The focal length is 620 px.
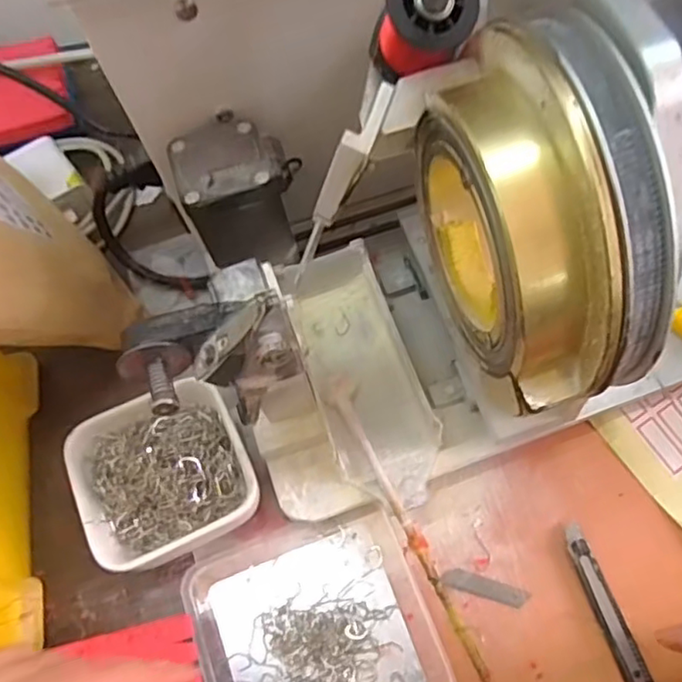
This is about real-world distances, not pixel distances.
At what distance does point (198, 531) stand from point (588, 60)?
25.7 centimetres

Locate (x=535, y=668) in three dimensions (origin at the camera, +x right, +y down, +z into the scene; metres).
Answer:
(0.092, 0.154, 0.269)

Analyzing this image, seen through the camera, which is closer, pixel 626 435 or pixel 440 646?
pixel 440 646

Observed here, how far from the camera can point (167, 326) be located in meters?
0.224

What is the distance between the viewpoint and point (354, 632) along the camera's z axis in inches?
11.17

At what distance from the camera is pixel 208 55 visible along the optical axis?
0.283 meters

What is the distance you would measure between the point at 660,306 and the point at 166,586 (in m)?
0.268

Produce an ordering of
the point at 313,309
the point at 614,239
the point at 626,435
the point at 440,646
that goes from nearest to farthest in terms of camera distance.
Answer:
the point at 614,239
the point at 440,646
the point at 626,435
the point at 313,309

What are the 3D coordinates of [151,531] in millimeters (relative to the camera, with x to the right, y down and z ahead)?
(-94, 97, 316)

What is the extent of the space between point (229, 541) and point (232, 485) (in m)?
0.030

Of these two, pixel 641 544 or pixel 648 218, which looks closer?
pixel 648 218

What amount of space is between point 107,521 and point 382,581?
139 mm

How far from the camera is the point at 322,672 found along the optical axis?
275 millimetres

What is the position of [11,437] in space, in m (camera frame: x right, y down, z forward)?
(-0.171, 0.052, 0.342)

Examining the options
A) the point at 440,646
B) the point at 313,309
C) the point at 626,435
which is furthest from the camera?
the point at 313,309

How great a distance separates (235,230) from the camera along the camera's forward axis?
29.9cm

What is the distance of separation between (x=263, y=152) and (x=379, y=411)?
13.4cm

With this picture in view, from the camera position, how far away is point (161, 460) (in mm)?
312

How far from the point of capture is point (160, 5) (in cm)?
26.1

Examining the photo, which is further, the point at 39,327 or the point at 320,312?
the point at 320,312

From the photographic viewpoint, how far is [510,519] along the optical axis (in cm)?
30.3

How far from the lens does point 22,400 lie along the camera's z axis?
0.362 m

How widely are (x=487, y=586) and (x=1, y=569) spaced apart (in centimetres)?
23.0
